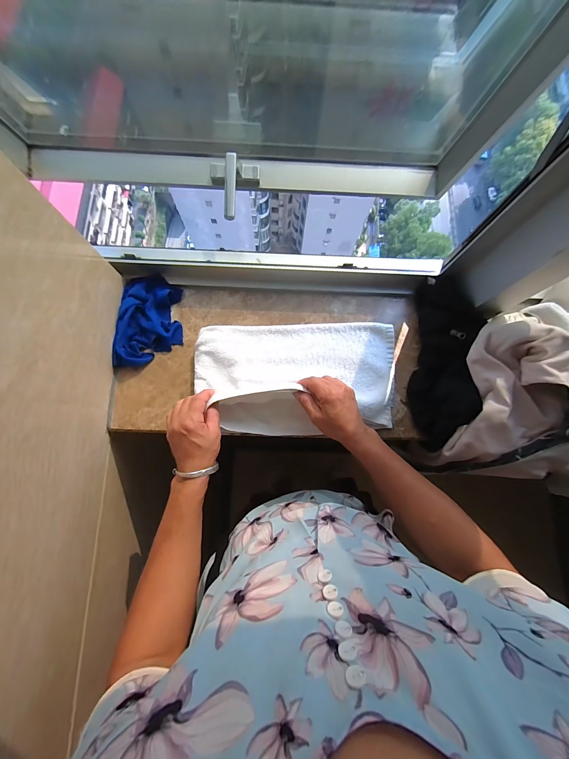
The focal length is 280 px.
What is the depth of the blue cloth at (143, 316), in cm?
57.8
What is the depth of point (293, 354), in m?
0.48
